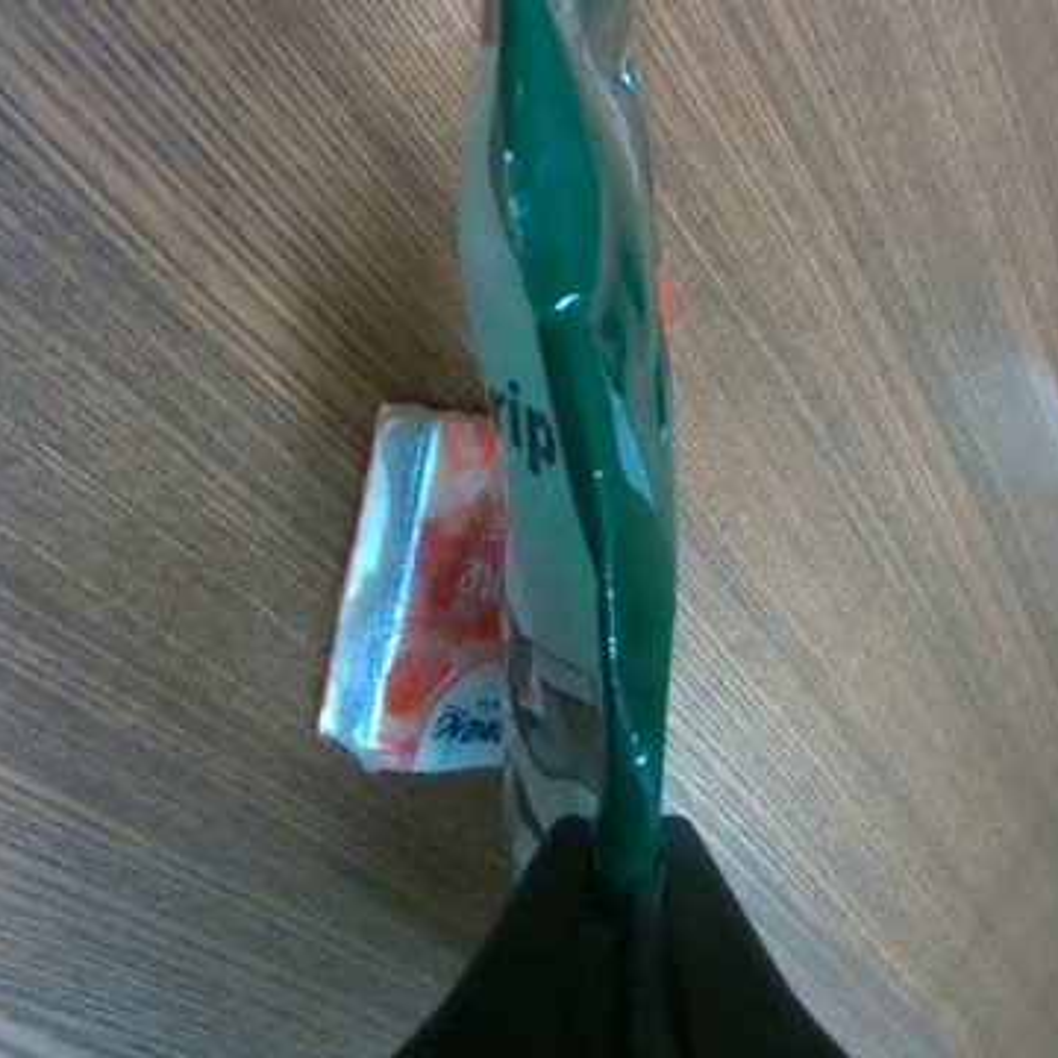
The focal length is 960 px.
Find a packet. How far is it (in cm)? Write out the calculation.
Position in the image: (412, 680)
Opposite edges: (409, 771), (418, 410)
Size in the image = √((418 - 409)² + (771 - 410)²) = 361 px
Actual size ≈ 7.4 cm
Depth = focal length × actual size / size in the image = 960 × 7.4 / 361 = 19.7 cm
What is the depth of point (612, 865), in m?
0.080
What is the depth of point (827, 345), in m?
0.289
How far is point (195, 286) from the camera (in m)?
0.176
